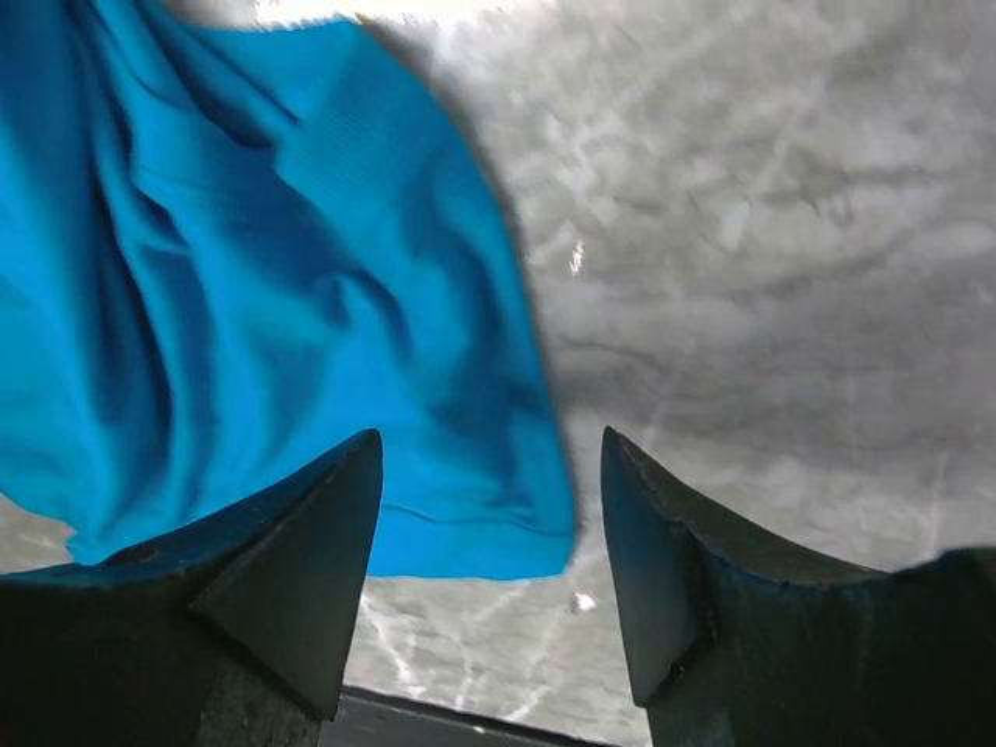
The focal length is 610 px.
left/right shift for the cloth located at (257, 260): left: 5.5 cm
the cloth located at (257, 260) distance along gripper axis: 3.1 cm
